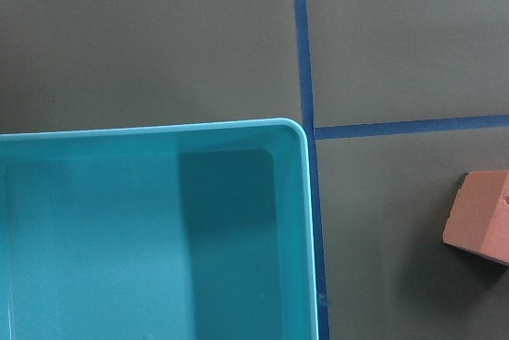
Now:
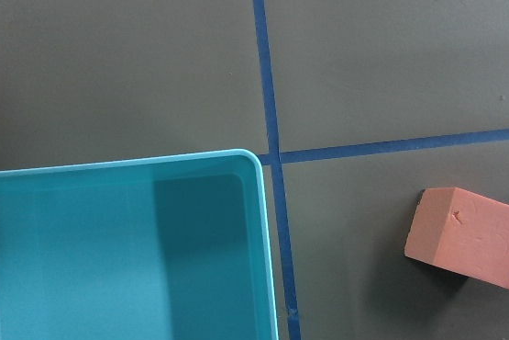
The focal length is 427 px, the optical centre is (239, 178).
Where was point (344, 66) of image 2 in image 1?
[387, 37]
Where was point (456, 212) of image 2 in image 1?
[508, 197]
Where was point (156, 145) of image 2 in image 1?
[181, 115]
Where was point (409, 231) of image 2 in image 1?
[448, 216]
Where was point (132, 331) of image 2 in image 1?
[151, 311]
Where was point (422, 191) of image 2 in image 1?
[465, 174]
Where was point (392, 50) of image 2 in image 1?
[440, 20]
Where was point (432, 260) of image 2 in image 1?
[478, 248]
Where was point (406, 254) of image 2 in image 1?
[445, 240]
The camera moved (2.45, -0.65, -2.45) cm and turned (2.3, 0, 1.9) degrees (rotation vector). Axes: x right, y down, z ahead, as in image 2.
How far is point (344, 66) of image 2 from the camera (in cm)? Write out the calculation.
Match in image 1: (387, 37)
Lens distortion: small
Corrected for the turn = (387, 37) rotated by (-2.3, 0, -1.9) degrees = (381, 51)
Parallax in x = 381 - 344 = 37 px
Pixels from centre = 381 - 239 = 142 px
Depth = (focal length · move right - pixels from centre · move ahead) / parallax = (427 · 2.45 - 142 · (-2.45)) / 37 = (1046.15 - (-347.9)) / 37 = 1394.05 / 37 = 37.7 cm
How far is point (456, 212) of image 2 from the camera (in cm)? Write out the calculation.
Match in image 1: (508, 197)
Lens distortion: small
Corrected for the turn = (508, 197) rotated by (-2.3, 0, -1.9) degrees = (509, 205)
Parallax in x = 509 - 456 = 53 px
Pixels from centre = 509 - 239 = 270 px
Depth = (focal length · move right - pixels from centre · move ahead) / parallax = (427 · 2.45 - 270 · (-2.45)) / 53 = (1046.15 - (-661.5)) / 53 = 1707.65 / 53 = 32.2 cm
